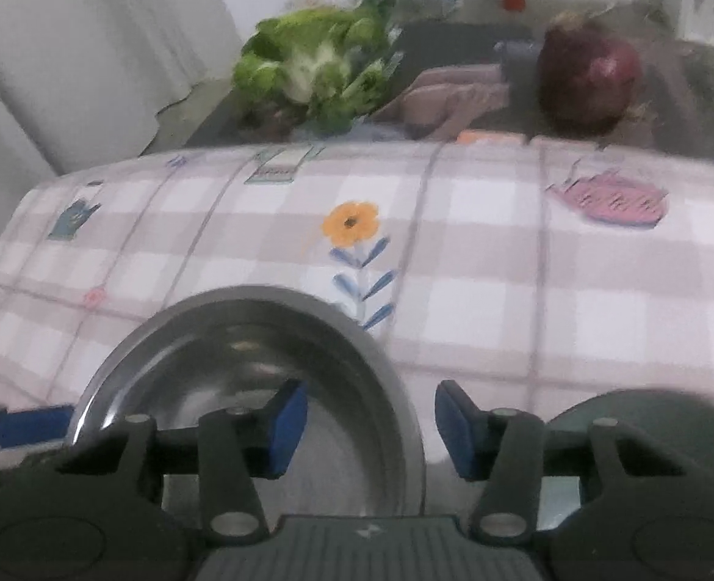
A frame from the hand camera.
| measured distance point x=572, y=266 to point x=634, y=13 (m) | 1.684 |
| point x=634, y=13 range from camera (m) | 1.220 |
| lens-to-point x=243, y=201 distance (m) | 0.315 |
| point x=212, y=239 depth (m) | 0.303 |
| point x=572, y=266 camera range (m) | 0.222 |
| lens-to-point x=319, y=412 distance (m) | 0.180 |
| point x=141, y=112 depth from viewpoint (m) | 1.371 |
